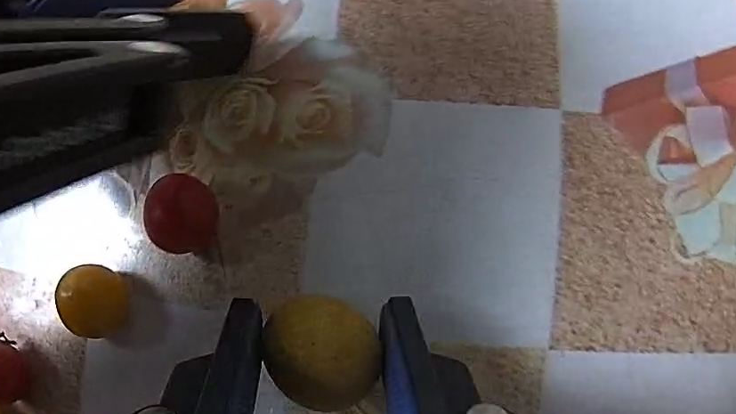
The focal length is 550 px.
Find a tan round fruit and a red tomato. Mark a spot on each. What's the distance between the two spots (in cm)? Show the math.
Tan round fruit: at (319, 344), depth ≈ 10.6 cm
Red tomato: at (180, 207), depth ≈ 14.0 cm
Gap in the image plane ≈ 4.4 cm
Depth gap = 14.0 - 10.6 = 3.4 cm
Distance = √(gap in the image plane² + depth gap²) = √(4.4² + 3.4²) = 5.6 cm
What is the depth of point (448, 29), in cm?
15.3
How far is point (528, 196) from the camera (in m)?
0.136
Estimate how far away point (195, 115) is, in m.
0.165
